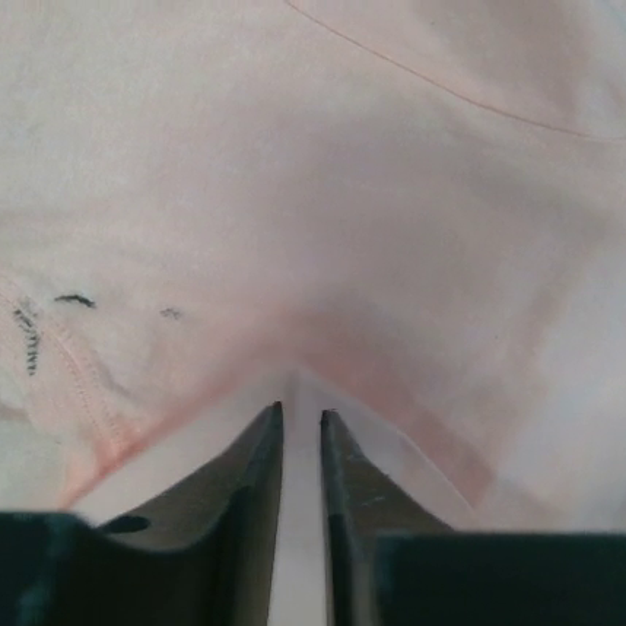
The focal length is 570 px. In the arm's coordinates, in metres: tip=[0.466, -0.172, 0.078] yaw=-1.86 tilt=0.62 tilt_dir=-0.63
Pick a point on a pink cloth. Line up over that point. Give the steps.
Pink cloth: pixel (448, 219)
Going straight down, the gripper lands at: (270, 354)
Error right in the image ≈ 0.064 m
Error up in the image ≈ 0.047 m
Image right, in the arm's axes = (cos(yaw), sin(yaw)) = (cos(-1.86), sin(-1.86)) = (-0.285, -0.958)
Image up, in the arm's axes = (-sin(yaw), cos(yaw)) = (0.958, -0.285)
Move = error right × image right + error up × image up = 0.064 × (-0.285, -0.958) + 0.047 × (0.958, -0.285) = (0.027, -0.075) m
Target = tip + move = (0.466, -0.172) + (0.027, -0.075) = (0.493, -0.247) m
Length of the move = √(0.027² + (-0.075)²) = 0.080 m
Lined up before moving (within 0.02 m)? 0.080 ≥ 0.02, so no
